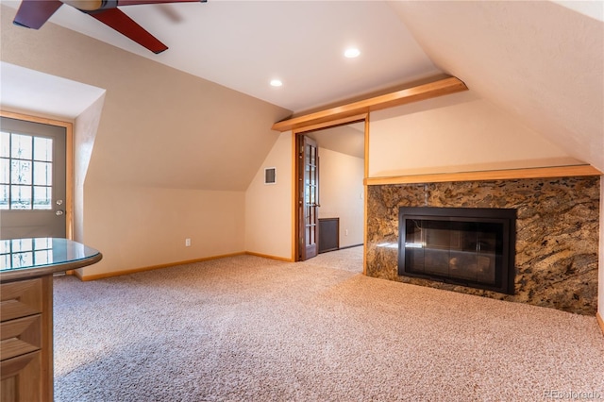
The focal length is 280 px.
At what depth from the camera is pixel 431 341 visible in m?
2.02

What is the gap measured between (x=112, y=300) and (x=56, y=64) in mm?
2290

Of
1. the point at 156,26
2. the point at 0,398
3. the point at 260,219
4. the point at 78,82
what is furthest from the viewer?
the point at 260,219

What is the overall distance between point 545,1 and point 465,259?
9.37ft

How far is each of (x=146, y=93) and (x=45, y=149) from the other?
74.0 inches

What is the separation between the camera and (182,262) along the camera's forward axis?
4539 millimetres

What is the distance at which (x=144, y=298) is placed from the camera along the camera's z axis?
9.54ft

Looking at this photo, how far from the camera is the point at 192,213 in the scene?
469cm

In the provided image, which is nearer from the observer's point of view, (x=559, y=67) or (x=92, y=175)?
(x=559, y=67)

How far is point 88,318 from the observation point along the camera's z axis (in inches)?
94.7

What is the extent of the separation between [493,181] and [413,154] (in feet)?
2.93

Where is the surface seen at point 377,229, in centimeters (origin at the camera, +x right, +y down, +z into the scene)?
(101, 39, 373)

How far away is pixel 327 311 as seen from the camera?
2.56 metres

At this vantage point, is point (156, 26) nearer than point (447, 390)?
No

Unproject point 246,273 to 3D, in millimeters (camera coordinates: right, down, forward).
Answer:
(-786, 1028, 3961)

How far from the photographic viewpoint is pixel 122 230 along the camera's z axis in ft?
12.8

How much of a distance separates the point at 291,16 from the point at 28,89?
9.30ft

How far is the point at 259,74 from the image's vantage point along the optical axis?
320 centimetres

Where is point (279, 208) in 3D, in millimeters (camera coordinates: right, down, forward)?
(-390, 124, 4887)

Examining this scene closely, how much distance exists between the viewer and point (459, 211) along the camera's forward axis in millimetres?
3139

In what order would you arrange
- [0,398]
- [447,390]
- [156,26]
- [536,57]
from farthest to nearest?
1. [156,26]
2. [447,390]
3. [536,57]
4. [0,398]

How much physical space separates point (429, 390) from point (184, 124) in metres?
3.75

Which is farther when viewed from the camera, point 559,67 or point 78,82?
point 78,82
